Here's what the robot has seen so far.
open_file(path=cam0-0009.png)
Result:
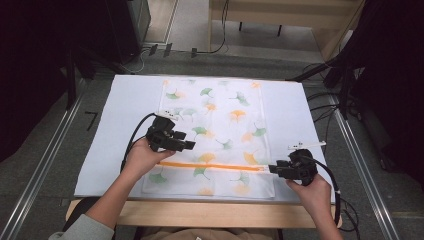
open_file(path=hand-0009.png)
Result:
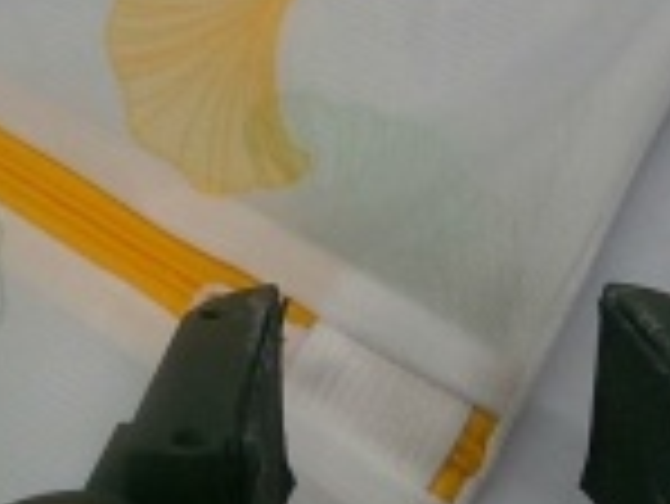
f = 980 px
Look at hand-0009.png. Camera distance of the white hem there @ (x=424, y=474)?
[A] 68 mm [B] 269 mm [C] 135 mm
[C]
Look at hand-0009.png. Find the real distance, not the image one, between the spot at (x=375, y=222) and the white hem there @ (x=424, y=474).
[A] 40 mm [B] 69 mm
[A]
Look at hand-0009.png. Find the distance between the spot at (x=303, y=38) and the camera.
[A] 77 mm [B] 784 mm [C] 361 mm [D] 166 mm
[D]
